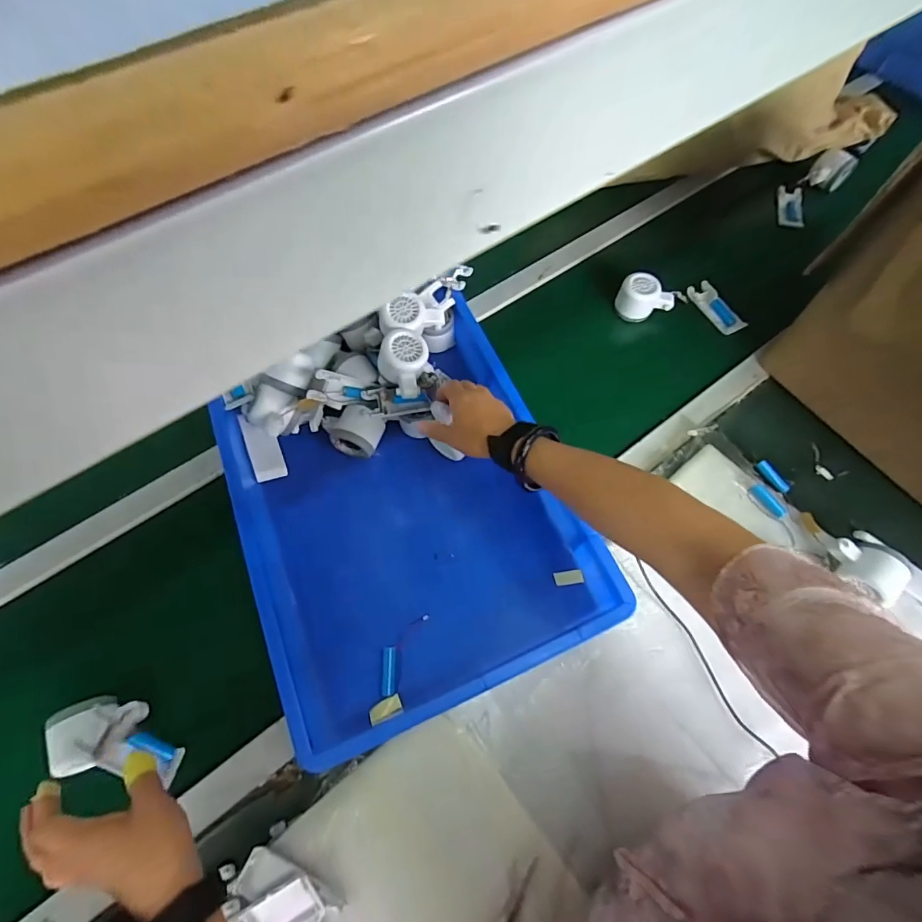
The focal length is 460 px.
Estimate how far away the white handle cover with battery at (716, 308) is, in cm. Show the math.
Opposite edges: (693, 285), (738, 331)
Actual span ~ 10.6 cm
Span in pixels = sqrt((738 - 693)**2 + (331 - 285)**2) = 64 px
Depth = focal length * actual span / span in pixels = 460 * 10.6 / 64 = 76.2 cm
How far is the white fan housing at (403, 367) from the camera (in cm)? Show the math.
Opposite edges: (403, 329), (404, 398)
Actual span ~ 8.8 cm
Span in pixels = sqrt((404 - 403)**2 + (398 - 329)**2) = 69 px
Depth = focal length * actual span / span in pixels = 460 * 8.8 / 69 = 58.7 cm
